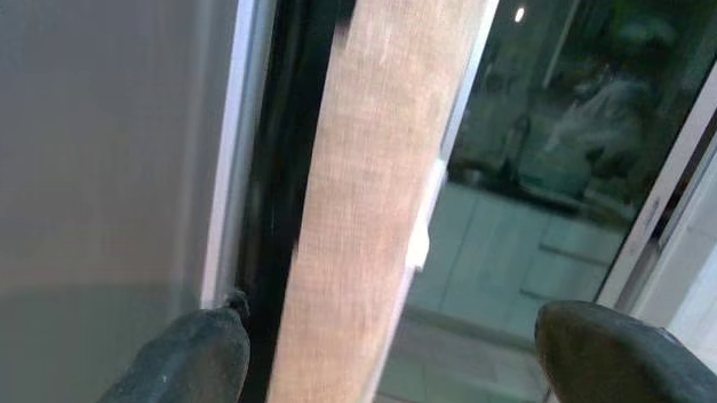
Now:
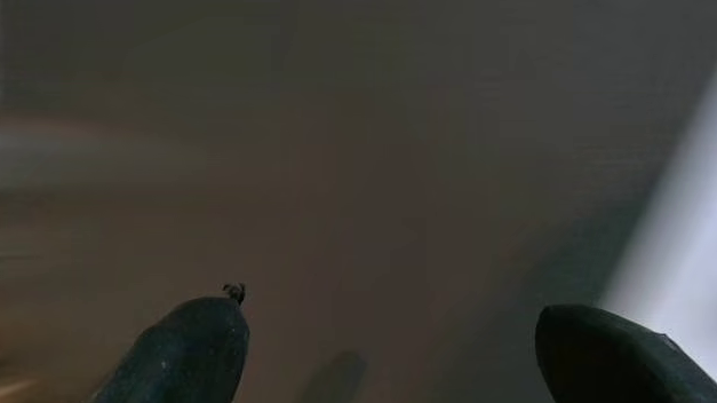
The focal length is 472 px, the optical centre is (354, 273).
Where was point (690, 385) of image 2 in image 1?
on the gripper
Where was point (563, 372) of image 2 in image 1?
on the gripper
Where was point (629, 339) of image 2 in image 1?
on the gripper
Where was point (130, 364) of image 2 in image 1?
on the gripper
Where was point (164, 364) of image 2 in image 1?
on the gripper
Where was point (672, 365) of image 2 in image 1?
on the gripper
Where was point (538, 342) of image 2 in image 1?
on the gripper
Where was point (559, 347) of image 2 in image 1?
on the gripper
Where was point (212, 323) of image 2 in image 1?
on the gripper
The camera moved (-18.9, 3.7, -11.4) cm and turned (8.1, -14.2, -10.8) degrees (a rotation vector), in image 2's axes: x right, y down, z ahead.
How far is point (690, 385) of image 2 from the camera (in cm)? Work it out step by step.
In image 1: it moves with the camera, so can't triangulate
Estimated depth ≈ 6.3 cm
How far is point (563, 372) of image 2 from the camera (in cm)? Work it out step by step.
In image 1: it moves with the camera, so can't triangulate
Estimated depth ≈ 9.2 cm
